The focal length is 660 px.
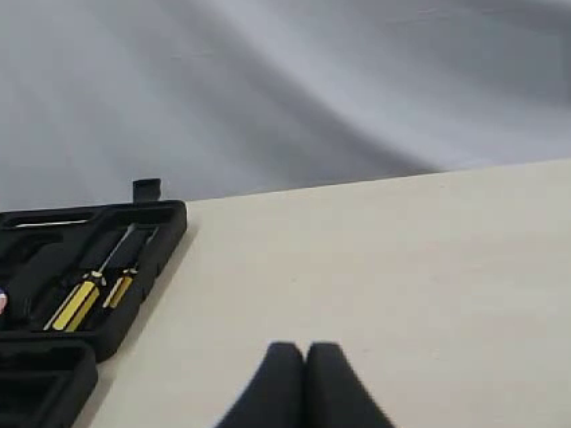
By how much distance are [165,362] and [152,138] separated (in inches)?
16.31

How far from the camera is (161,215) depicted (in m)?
0.633

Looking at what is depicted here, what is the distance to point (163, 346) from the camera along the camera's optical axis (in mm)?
483

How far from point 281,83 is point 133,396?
0.430 m

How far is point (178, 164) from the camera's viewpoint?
83.4cm

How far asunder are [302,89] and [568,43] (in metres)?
0.285

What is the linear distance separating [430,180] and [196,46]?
11.96 inches

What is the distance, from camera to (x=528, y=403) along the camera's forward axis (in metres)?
0.380

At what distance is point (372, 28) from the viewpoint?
2.352ft

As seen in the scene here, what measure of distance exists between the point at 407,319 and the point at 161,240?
0.775ft

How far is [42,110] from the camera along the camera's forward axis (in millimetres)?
824

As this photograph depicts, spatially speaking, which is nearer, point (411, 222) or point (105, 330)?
point (105, 330)

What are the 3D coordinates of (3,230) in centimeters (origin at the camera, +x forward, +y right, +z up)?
(65.2, -27.6, -1.6)

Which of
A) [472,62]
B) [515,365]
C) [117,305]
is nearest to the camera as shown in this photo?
[515,365]

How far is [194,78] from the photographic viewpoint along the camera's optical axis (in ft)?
2.540

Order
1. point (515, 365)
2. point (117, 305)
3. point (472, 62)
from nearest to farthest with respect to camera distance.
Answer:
point (515, 365) < point (117, 305) < point (472, 62)

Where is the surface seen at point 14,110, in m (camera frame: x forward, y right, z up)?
(0.830, -0.336, 0.128)

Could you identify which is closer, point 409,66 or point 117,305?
point 117,305

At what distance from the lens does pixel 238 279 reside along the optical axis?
1.814 feet

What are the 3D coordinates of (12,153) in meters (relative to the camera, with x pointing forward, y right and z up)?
(0.859, -0.351, 0.078)

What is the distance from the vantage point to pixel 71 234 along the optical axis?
0.616 m

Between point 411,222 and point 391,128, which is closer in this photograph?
point 411,222

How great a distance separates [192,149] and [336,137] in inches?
7.06
